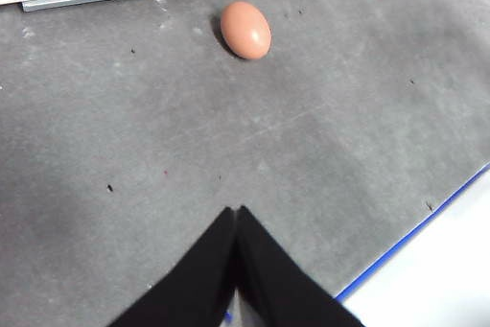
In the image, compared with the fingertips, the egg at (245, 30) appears higher.
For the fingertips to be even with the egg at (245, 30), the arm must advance 30 cm.
